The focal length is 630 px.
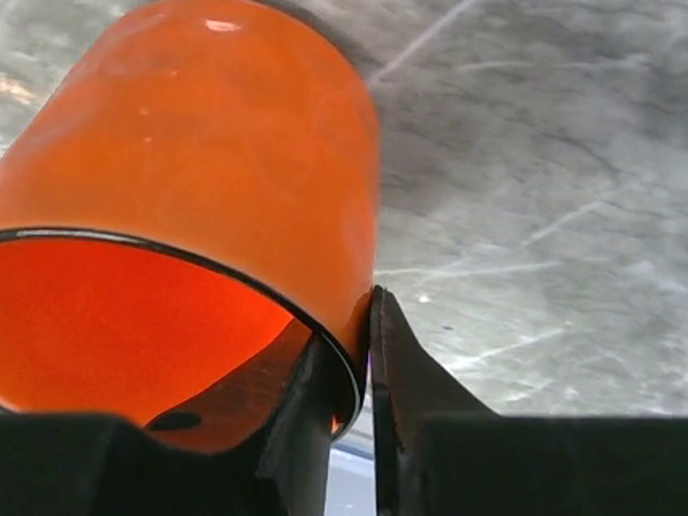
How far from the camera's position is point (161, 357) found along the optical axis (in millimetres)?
175

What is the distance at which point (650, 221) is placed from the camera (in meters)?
0.19

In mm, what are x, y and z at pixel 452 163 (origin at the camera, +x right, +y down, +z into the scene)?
(32, -28, 186)

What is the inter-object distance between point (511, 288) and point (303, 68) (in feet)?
0.39

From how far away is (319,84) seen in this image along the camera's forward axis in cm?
14.8

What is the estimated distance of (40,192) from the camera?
10.9cm

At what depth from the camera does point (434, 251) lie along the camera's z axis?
21.8cm

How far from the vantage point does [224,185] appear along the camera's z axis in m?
0.12

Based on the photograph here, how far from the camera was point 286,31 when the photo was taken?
0.490ft

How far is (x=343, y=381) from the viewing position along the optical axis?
5.21 inches

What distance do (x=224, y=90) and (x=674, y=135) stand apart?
11.8 centimetres

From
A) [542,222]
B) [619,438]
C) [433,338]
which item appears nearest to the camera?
[619,438]

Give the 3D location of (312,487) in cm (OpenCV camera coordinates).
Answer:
(-0.5, 4.1, 11.6)

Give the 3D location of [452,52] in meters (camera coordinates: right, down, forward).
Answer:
(0.028, -0.052, 0.157)

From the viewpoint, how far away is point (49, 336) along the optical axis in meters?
0.16

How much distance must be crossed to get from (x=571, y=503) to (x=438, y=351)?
0.785 ft

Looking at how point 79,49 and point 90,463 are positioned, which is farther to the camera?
point 79,49

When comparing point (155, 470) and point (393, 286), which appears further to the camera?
point (393, 286)

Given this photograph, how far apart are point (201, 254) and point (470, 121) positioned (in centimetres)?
9.5

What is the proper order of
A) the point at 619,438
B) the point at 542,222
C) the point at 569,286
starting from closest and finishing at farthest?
the point at 619,438 → the point at 542,222 → the point at 569,286

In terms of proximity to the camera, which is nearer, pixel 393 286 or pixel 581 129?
pixel 581 129

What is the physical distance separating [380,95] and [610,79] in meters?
0.06

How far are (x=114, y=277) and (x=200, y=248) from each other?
0.252 ft
